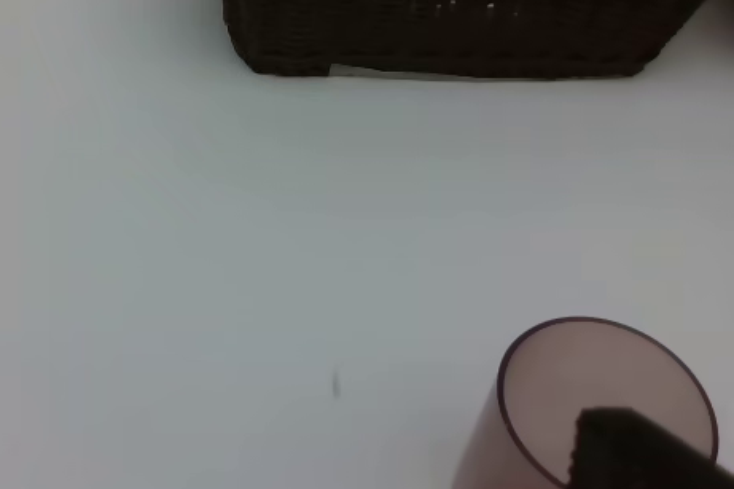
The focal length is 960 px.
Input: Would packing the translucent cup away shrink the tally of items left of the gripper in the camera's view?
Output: no
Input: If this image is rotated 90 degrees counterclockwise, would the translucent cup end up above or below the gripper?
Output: above
